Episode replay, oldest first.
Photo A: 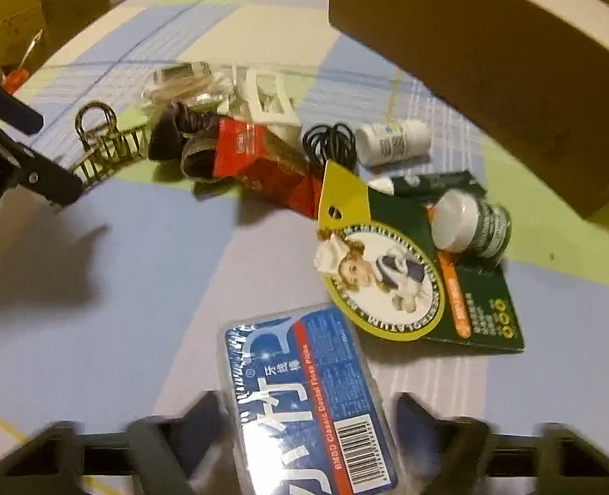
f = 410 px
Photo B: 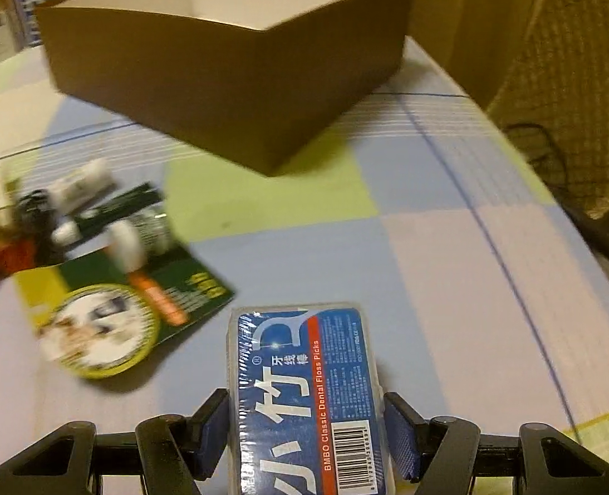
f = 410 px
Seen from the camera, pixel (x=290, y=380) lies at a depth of 5.1 in.
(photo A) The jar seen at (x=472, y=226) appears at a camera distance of 7.6 in.
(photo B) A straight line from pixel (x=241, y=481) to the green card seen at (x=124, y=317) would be 5.3 in long.
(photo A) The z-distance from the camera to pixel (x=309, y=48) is 15.3 in.
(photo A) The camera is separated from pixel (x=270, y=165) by 8.7 in.
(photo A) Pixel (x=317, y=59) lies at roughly 14.7 in from the camera.
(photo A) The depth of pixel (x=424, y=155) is 11.1 in.
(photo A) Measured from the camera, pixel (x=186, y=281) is 8.3 in away.
